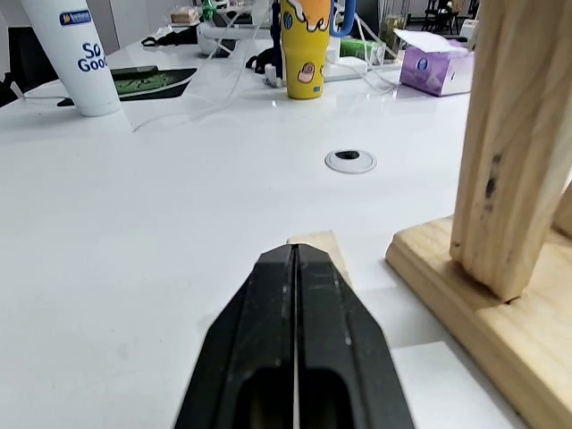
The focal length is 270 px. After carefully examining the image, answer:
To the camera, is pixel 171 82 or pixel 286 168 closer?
pixel 286 168

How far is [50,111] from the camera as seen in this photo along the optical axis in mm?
499

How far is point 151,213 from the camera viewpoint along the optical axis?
250 millimetres

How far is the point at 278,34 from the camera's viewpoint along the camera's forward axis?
48.5cm

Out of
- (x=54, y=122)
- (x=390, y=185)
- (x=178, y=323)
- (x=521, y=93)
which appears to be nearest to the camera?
(x=521, y=93)

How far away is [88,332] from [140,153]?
0.258 m

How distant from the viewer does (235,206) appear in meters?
0.254

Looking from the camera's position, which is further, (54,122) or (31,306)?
(54,122)

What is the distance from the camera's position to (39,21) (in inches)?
14.67

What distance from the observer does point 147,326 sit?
0.536 ft

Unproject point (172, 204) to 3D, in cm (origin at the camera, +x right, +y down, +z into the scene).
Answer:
(-11.4, -2.9, 26.0)

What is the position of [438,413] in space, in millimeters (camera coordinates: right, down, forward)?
(68, 84, 126)

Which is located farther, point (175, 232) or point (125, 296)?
point (175, 232)

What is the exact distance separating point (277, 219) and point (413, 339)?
138 mm

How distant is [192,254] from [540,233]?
0.205 metres

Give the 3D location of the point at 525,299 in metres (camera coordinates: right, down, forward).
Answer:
(0.122, 0.034, 0.141)

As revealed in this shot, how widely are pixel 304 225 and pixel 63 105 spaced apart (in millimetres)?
598

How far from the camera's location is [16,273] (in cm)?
19.8

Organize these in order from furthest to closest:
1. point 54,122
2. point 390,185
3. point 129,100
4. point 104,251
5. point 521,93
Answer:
1. point 129,100
2. point 54,122
3. point 390,185
4. point 104,251
5. point 521,93

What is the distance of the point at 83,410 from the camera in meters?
0.130

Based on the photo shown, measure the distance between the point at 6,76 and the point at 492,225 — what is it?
210.1 centimetres

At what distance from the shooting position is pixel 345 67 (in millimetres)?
606

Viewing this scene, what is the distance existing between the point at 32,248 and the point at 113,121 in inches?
12.14
